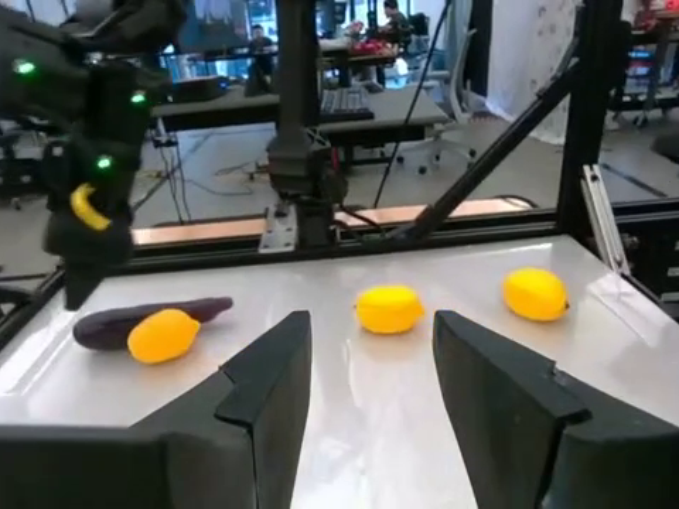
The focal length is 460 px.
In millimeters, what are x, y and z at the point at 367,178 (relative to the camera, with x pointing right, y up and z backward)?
(197, 542, -3302)

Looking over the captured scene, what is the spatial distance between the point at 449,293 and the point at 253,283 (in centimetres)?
25.1

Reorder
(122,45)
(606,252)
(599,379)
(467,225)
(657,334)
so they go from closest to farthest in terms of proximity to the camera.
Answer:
(122,45), (599,379), (657,334), (606,252), (467,225)

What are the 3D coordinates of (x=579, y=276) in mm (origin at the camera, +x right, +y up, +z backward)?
(291, -27, -557)

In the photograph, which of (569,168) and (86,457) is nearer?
(86,457)

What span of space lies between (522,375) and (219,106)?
4.090 feet

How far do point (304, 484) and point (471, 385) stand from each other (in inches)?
11.31

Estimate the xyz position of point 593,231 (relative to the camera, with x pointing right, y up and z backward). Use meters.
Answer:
(0.327, 0.030, -0.591)

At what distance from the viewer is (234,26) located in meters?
1.26

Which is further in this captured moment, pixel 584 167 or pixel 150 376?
pixel 584 167

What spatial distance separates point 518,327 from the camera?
47.7 cm

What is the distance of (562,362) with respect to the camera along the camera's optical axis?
0.42 meters

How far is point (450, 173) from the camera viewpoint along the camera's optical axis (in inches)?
138.58

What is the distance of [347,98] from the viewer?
1.49 m

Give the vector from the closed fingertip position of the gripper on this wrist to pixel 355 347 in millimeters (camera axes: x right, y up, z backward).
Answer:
(8, -75, -360)

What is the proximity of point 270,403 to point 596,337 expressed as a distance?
1.545ft

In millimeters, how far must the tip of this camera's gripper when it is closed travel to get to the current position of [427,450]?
279

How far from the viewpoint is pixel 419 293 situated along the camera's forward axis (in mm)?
553

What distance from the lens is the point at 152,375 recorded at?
454 mm

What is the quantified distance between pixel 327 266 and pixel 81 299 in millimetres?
315

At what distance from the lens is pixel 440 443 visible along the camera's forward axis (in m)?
0.35

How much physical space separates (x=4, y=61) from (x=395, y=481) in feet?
1.27

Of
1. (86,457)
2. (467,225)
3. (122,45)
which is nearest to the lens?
(86,457)

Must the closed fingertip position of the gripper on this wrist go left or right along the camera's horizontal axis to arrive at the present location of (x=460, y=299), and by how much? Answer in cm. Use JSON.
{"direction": "right", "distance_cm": 13.1}

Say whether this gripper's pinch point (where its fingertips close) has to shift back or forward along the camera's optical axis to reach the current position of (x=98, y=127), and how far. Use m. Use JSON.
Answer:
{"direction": "forward", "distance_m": 0.251}

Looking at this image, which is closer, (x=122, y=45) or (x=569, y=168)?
(x=122, y=45)

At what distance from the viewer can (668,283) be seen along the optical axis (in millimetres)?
617
